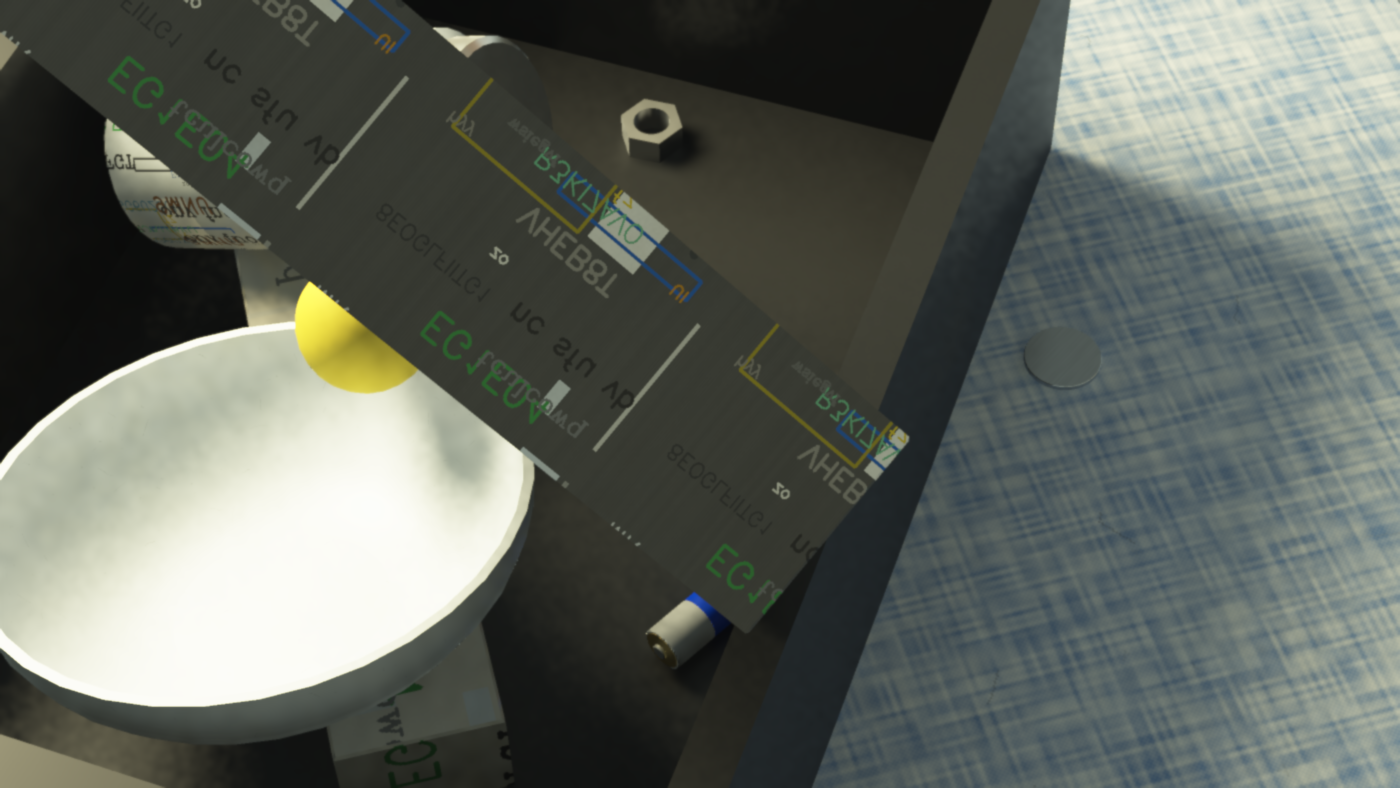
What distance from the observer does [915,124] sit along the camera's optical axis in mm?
905

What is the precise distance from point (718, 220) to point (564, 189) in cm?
33.4

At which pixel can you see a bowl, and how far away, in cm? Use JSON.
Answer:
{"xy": [249, 542], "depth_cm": 75.8}

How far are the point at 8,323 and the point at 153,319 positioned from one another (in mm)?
59

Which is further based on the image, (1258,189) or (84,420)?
(1258,189)

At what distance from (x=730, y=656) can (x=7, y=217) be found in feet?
0.977

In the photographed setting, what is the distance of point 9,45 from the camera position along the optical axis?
77.9 cm

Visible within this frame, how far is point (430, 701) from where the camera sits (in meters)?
0.728

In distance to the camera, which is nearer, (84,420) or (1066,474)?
(84,420)

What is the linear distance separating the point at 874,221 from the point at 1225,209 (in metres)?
0.122

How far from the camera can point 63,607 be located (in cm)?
72.7

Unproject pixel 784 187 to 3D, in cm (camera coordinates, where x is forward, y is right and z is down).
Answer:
(89.6, 2.9, -7.2)

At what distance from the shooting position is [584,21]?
923 mm

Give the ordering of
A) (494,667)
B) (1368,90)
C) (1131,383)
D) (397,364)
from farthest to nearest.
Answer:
(1368,90), (1131,383), (494,667), (397,364)

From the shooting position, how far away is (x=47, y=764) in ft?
2.055

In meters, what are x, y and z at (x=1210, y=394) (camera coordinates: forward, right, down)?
(0.841, 0.166, 0.000)

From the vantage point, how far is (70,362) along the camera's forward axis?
85.4 cm

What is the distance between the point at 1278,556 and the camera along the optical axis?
802mm
